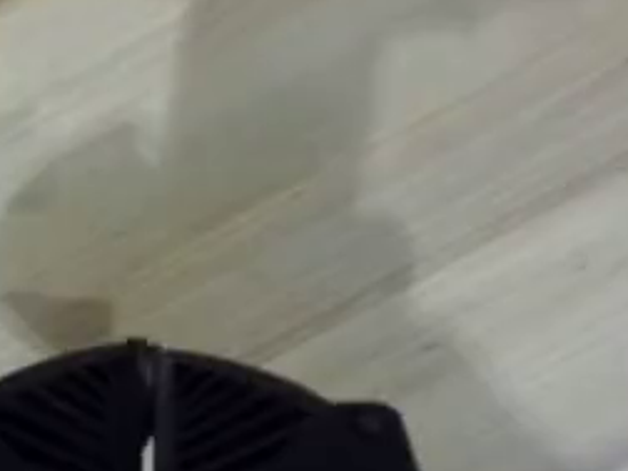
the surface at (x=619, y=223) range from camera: 315 mm
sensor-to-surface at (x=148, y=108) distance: 283 mm
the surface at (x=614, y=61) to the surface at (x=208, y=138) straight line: 128 mm
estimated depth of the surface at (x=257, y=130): 290 mm
